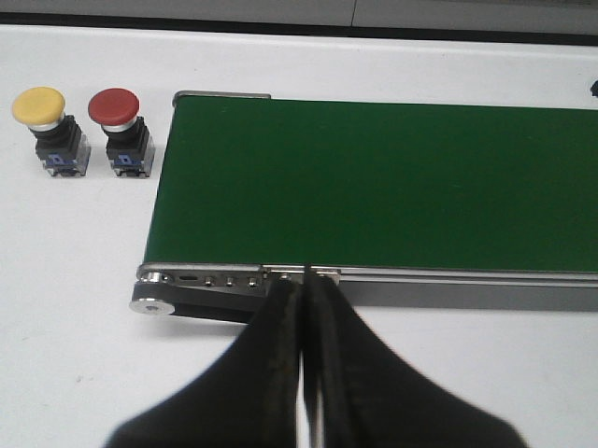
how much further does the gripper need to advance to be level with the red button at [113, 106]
Roughly 10.6 in.
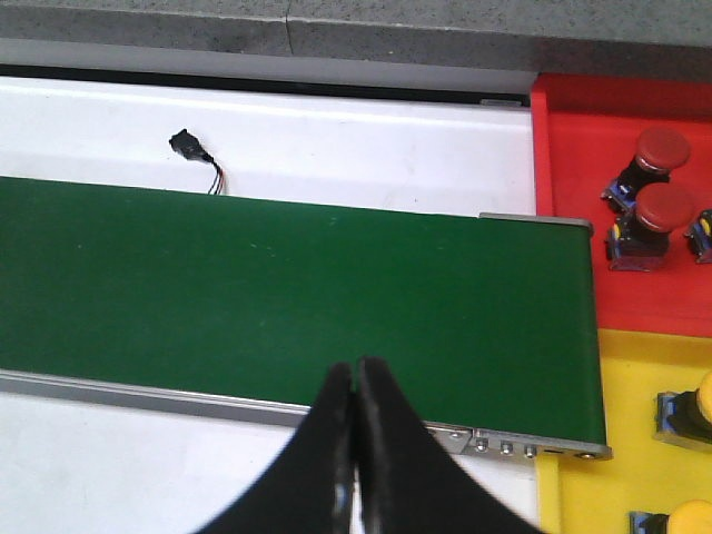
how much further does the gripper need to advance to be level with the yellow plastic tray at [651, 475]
Roughly 7.3 in.
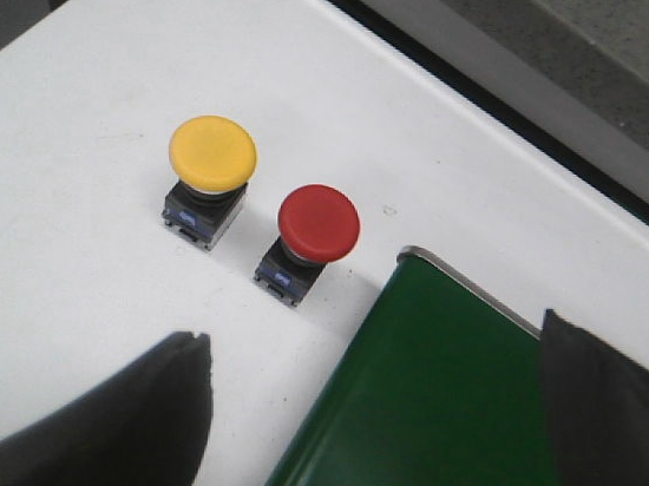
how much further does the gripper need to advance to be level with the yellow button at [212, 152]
Roughly 6.3 in.
